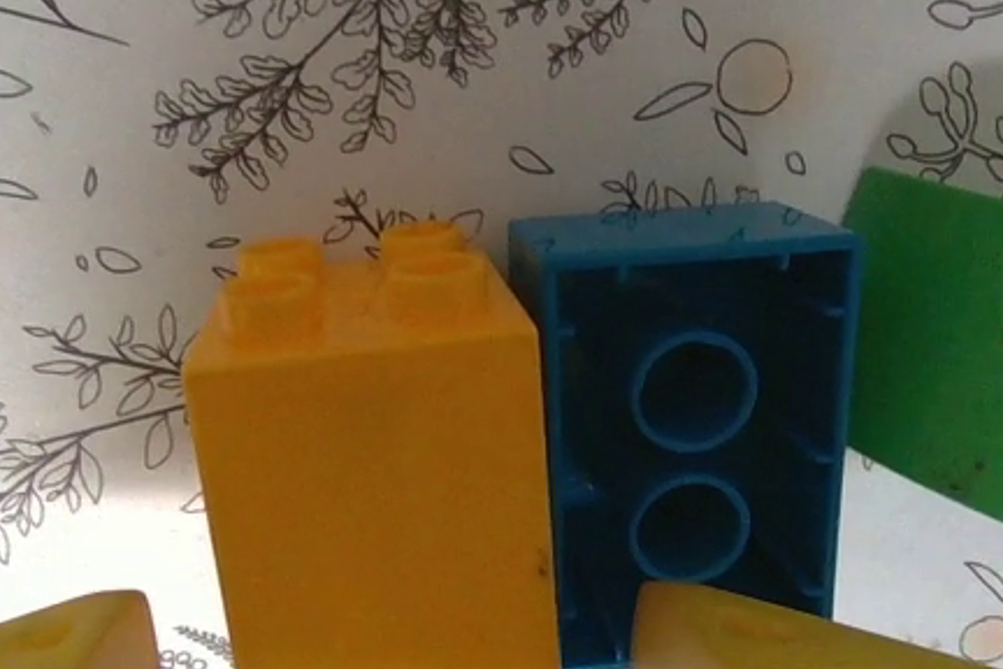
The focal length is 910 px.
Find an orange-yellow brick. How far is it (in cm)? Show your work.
Pixel: (367, 475)
Opposite edges: (202, 491), (543, 447)
Apparent span = sqrt((543 - 202)^2 + (491 - 447)^2) = 344 px
True span ≈ 3.1 cm
Depth = focal length * true span / apparent span = 910 * 3.1 / 344 = 8.2 cm
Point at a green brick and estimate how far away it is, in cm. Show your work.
Pixel: (994, 382)
Opposite edges: (983, 196), (983, 512)
Apparent span = 512 - 196 = 316 px
True span ≈ 3.3 cm
Depth = focal length * true span / apparent span = 910 * 3.3 / 316 = 9.5 cm
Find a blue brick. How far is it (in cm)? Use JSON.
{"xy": [704, 440], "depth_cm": 9.3}
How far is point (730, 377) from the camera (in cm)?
9.4
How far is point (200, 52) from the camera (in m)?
0.102
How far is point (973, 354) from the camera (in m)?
0.095
